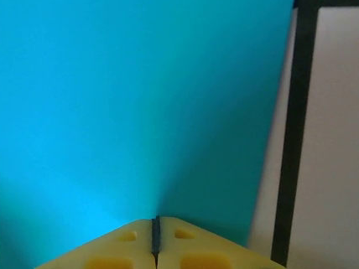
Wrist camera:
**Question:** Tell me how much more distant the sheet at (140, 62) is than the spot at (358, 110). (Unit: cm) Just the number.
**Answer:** 2

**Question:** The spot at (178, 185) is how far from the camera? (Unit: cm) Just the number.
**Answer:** 9

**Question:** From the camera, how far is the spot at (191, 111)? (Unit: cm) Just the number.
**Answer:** 8

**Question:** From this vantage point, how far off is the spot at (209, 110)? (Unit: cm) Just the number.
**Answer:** 8

